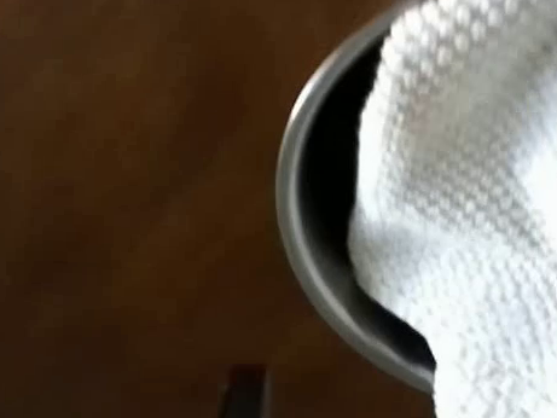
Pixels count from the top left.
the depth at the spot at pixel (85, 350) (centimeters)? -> Close to 48.4 cm.
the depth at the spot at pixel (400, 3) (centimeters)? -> Close to 32.6 cm.
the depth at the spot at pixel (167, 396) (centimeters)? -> Close to 48.7 cm.
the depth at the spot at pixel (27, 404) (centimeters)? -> Close to 52.7 cm.
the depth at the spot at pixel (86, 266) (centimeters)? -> Close to 44.7 cm.
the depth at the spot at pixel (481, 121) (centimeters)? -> Close to 21.6 cm.
